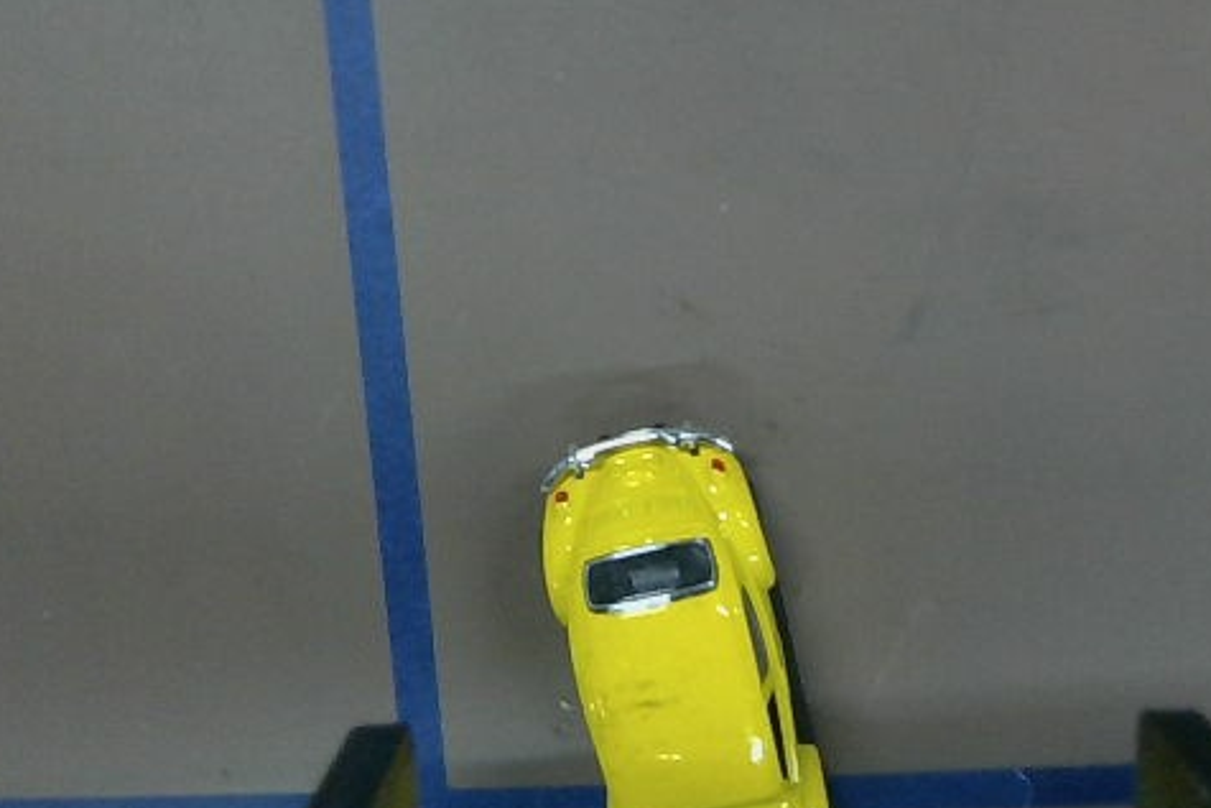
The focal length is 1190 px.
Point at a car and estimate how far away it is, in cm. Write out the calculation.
Location: (661, 577)
Edges: (580, 700), (789, 650)
Size in pixels = √((789 − 580)² + (700 − 650)²) = 215 px
Physical size ≈ 4.4 cm
Distance = focal length × physical size / size in pixels = 1190 × 4.4 / 215 = 24.4 cm
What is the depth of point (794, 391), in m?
0.255
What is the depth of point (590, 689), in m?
0.232
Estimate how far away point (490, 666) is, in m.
0.268
